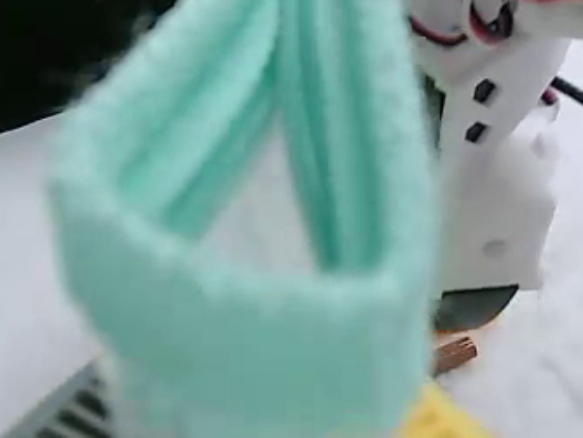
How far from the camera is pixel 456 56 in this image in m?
0.216

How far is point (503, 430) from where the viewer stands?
299 millimetres

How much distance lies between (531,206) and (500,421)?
0.099 m

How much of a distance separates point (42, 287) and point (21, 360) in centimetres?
4.4

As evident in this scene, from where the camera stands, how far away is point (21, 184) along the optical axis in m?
0.456

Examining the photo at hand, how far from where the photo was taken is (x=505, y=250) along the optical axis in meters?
0.254

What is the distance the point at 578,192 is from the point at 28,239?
282 millimetres

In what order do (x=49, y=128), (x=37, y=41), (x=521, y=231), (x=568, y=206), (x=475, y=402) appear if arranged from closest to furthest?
(x=521, y=231) < (x=475, y=402) < (x=568, y=206) < (x=49, y=128) < (x=37, y=41)

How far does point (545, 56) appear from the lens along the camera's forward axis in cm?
21.2

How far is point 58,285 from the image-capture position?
0.390 metres

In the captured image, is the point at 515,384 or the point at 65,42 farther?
the point at 65,42

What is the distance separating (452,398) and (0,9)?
45.9 centimetres

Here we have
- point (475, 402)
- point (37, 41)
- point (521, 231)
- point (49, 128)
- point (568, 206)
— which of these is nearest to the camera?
point (521, 231)

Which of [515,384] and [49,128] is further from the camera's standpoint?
[49,128]

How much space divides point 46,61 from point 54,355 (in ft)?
1.172

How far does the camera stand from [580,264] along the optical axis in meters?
0.354

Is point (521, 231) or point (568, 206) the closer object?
point (521, 231)

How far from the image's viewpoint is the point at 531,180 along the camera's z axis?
239 mm

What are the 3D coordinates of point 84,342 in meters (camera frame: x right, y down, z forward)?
(-0.093, 0.055, 0.360)

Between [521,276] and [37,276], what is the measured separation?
24.3 centimetres

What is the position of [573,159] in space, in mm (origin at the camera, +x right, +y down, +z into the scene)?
(145, -31, 407)

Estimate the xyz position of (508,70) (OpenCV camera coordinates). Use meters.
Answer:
(0.060, -0.041, 0.214)

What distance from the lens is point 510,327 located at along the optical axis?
0.334 meters
